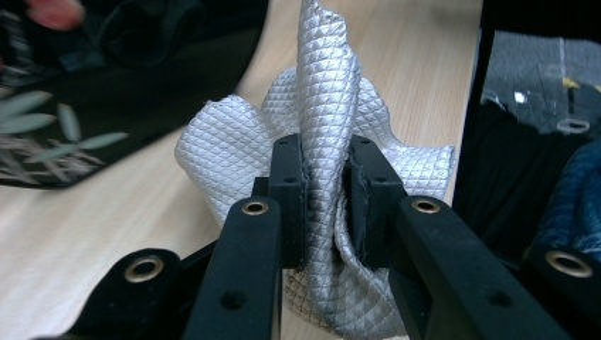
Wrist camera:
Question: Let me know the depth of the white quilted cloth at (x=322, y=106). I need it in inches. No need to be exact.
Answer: 4 in.

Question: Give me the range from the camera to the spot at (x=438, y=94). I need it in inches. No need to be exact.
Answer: 8 in.

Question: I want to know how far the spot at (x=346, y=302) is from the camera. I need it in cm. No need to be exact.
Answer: 9 cm.

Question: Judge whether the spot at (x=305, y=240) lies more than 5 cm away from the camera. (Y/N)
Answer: Y.

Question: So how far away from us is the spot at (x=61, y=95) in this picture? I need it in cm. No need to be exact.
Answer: 12 cm.

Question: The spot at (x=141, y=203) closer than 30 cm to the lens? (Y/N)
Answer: Y.

